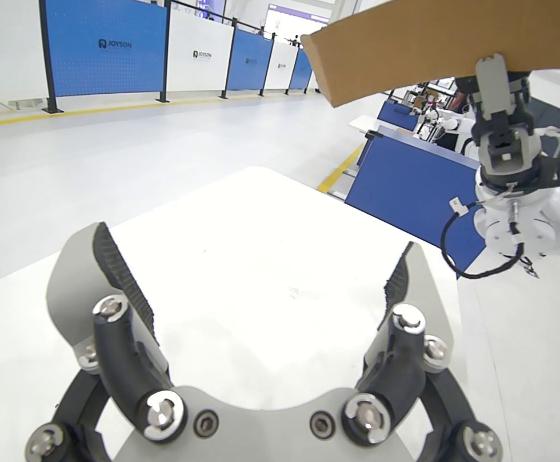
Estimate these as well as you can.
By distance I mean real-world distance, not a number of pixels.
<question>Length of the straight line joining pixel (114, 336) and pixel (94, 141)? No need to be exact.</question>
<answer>2480 mm</answer>
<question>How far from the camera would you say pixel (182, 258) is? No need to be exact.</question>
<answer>433 mm</answer>
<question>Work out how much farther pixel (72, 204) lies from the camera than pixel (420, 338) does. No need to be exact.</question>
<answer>1291 mm</answer>
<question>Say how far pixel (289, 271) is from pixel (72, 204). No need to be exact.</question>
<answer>1450 mm</answer>
